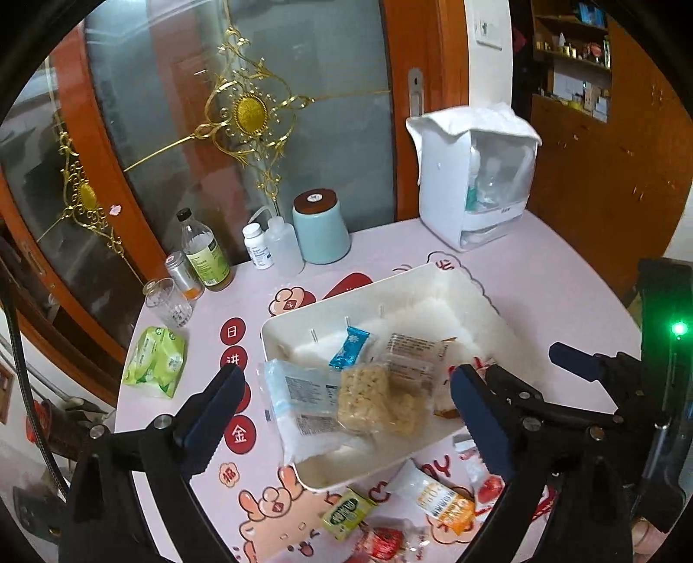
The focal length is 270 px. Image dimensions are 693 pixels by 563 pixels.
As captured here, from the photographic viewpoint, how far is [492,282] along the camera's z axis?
480 millimetres

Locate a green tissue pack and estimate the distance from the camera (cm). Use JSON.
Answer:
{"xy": [156, 361], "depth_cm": 39.2}

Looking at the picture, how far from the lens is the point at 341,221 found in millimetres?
524

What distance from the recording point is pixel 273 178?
0.523 m

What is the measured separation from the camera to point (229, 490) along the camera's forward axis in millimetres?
278

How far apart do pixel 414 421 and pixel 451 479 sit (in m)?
0.103

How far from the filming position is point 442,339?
0.411 m

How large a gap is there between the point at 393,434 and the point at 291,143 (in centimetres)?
55.0

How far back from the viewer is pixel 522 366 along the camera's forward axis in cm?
28.6

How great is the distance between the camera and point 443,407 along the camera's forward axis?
12.68 inches

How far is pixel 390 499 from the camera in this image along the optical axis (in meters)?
0.260

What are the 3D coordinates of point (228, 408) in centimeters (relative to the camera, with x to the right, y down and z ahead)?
(-4.7, 4.6, 9.4)

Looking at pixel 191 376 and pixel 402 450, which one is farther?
pixel 191 376

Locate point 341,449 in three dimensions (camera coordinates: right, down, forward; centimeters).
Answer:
(-0.4, 20.8, 31.4)

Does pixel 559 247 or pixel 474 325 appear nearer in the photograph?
pixel 474 325

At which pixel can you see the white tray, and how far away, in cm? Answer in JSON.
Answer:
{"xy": [433, 277], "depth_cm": 43.4}

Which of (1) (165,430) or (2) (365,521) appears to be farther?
(2) (365,521)

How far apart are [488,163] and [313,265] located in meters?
0.427

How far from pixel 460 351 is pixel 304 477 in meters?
0.267
